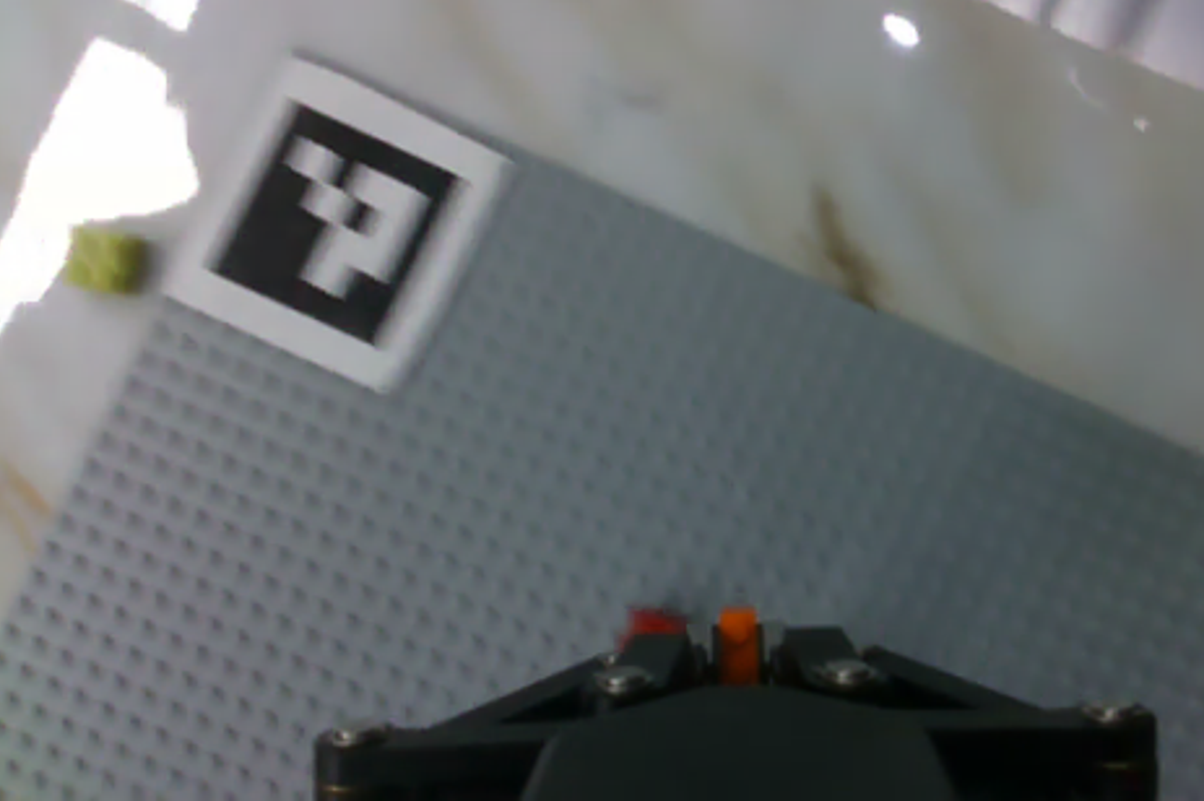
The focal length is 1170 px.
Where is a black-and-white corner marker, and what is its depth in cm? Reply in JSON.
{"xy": [336, 237], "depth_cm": 31.2}
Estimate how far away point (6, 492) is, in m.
0.31
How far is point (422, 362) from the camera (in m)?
0.31
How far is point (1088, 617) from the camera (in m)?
0.30
